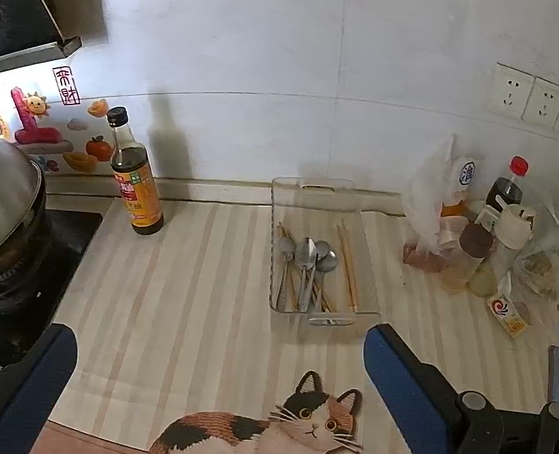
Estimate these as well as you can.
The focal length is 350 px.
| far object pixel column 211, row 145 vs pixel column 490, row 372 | pixel column 211, row 145 |
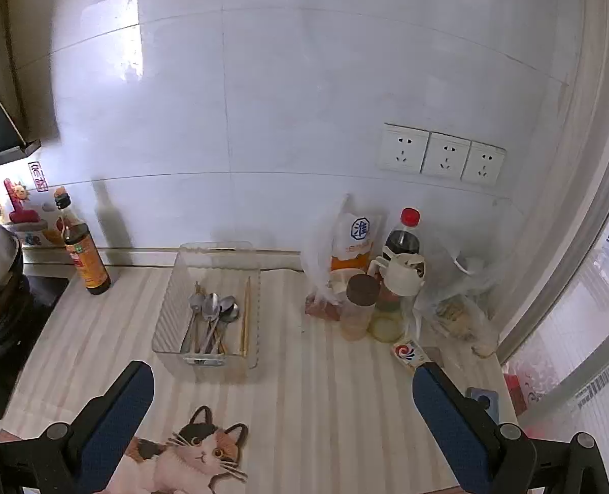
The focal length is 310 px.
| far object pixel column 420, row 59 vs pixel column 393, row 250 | pixel column 393, row 250 |
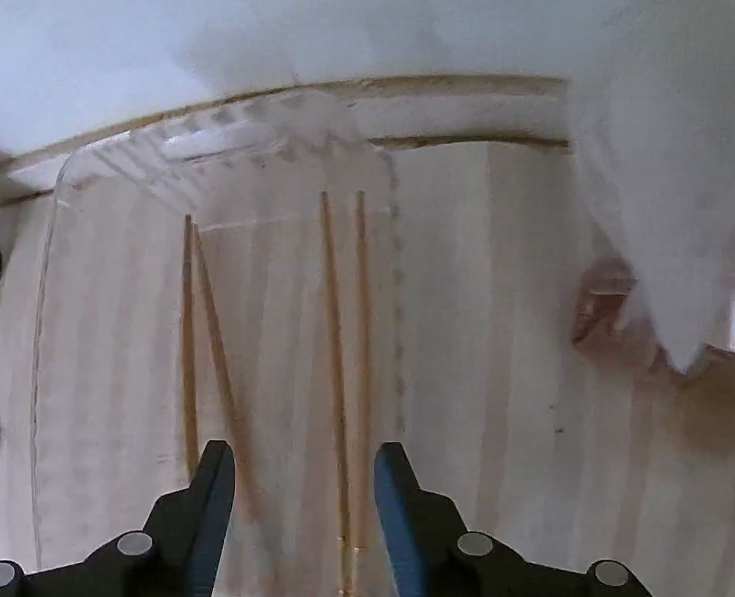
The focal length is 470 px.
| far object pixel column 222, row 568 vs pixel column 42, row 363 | pixel column 42, row 363 |
